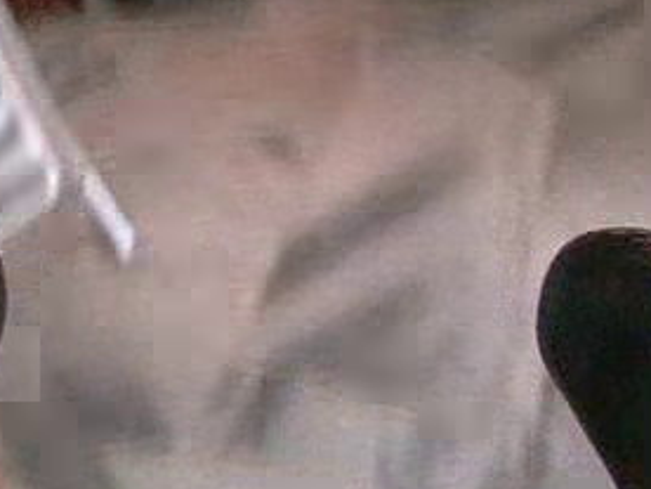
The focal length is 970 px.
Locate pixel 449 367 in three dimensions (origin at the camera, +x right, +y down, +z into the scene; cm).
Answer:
(12.8, 13.1, 106.1)

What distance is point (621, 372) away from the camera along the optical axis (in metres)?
0.09

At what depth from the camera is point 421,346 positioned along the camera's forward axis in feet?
3.58

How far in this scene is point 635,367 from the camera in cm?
9.1

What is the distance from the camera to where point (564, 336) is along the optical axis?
0.335ft

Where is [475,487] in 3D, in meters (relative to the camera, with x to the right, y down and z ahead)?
(0.139, 0.231, 0.949)

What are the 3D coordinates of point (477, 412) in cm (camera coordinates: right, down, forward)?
(15.0, 17.0, 101.0)

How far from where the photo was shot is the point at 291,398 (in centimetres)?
107.6

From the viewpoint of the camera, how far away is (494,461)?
966 mm

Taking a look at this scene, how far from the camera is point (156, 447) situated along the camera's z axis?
3.476 feet

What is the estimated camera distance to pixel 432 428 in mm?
1005

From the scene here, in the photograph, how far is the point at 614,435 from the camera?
96 mm

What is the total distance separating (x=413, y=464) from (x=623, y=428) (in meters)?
0.91
